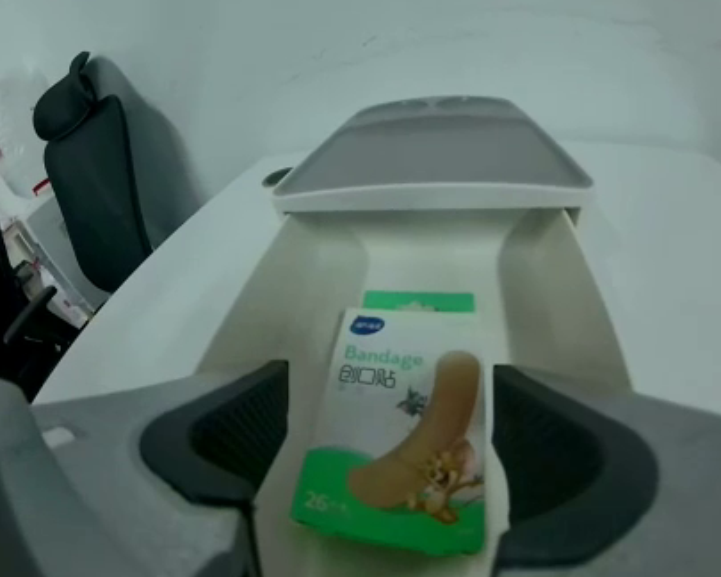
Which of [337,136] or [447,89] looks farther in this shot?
[447,89]

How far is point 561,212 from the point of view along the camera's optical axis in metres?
0.119

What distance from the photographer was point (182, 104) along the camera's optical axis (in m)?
0.460

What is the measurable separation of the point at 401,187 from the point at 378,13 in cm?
38.1

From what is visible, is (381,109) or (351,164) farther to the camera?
(381,109)

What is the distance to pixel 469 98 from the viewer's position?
26.4 centimetres

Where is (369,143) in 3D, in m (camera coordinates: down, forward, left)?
(-0.121, 0.204, -0.006)

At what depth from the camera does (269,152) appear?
0.508m

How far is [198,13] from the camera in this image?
30.6 cm

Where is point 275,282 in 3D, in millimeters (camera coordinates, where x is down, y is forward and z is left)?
(-3, 160, 51)

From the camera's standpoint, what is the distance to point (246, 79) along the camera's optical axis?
0.398 meters

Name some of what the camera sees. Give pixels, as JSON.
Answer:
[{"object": "container", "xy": [326, 294]}, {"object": "small package", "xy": [399, 455]}]

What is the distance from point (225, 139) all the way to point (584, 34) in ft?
2.353

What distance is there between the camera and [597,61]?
228mm

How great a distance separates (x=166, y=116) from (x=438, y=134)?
673 mm

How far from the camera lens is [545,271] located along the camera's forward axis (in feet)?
0.464

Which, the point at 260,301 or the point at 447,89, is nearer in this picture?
the point at 260,301

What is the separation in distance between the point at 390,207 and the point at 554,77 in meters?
0.417
